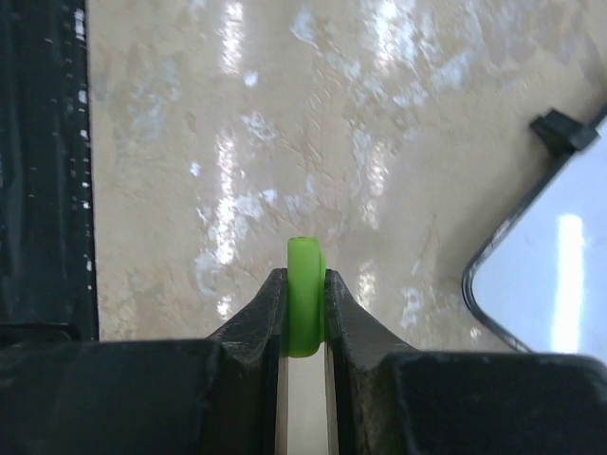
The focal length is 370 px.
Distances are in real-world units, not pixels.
Any idea how far pixel (432,65) is from pixel (67,242)? Approx. 274 millimetres.
What distance is pixel (93,275) from the camera at? Approx. 263 millimetres.
Tell me how far into the scene pixel (382,276) sits, measured from the camera. Approx. 260 millimetres.
Is pixel (186,202) out past 200 millimetres from the camera? Yes.
What is the depth value of pixel (67,242)? Approx. 257 millimetres.
